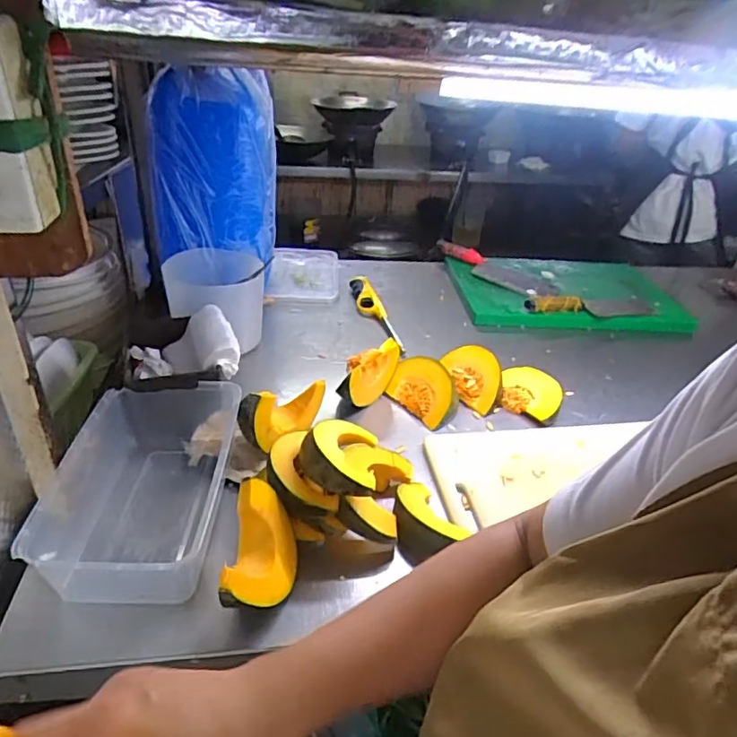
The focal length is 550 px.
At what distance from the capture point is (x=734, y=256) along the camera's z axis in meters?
2.358

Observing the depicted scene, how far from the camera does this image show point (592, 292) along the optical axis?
48.23 inches

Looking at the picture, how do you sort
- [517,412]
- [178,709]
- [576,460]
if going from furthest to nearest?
[517,412] > [576,460] > [178,709]

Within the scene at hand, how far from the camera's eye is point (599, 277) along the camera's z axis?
1.321 metres

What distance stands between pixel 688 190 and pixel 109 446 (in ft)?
6.977

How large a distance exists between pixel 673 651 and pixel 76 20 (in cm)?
45.8

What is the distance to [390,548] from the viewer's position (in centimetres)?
58.6

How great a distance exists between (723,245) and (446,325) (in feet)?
5.940

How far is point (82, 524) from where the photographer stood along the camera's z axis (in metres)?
0.590

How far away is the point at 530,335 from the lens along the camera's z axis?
1067 millimetres

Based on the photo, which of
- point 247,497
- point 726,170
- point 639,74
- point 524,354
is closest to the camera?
point 639,74

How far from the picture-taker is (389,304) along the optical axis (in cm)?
114.4

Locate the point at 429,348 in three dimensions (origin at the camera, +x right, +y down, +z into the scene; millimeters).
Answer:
(112, -37, 1009)

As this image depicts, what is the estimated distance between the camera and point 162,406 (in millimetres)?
687

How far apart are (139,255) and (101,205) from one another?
0.105 metres

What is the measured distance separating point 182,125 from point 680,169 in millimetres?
1911

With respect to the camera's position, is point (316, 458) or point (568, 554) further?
point (316, 458)

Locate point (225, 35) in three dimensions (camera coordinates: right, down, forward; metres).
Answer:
(-0.096, -0.223, 0.370)

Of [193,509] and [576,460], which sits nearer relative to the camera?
[193,509]

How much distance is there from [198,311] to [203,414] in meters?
0.189

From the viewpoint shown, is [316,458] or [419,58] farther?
[316,458]

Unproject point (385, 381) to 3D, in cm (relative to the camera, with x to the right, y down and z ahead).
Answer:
(2.5, 1.9, 83.0)

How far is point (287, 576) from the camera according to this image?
52.6 cm
